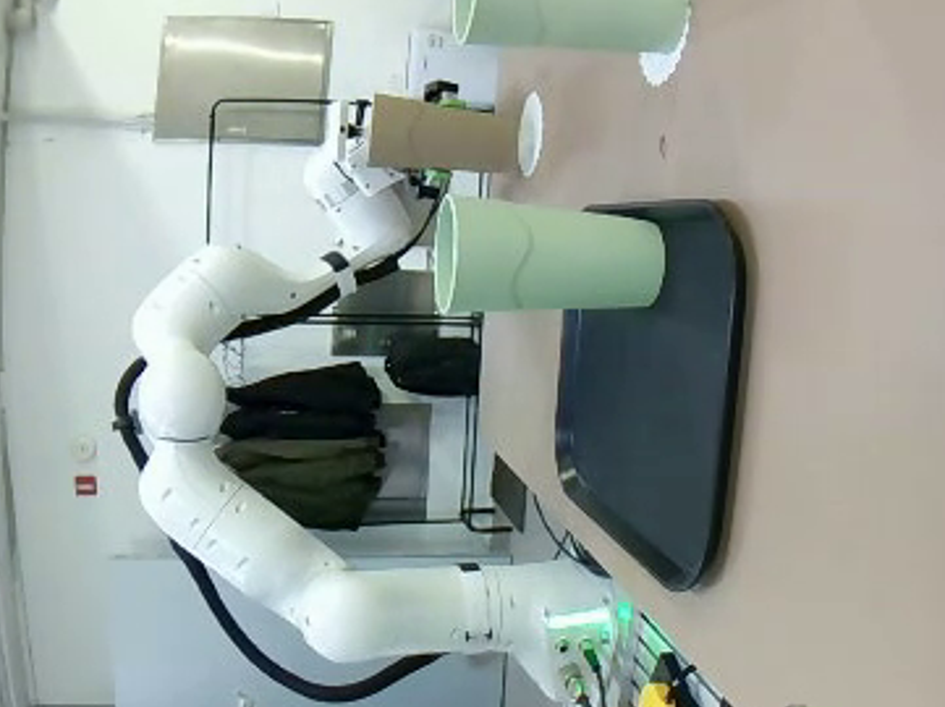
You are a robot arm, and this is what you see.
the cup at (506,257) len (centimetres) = 16.9
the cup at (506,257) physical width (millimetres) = 69
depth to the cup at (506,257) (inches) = 25.0
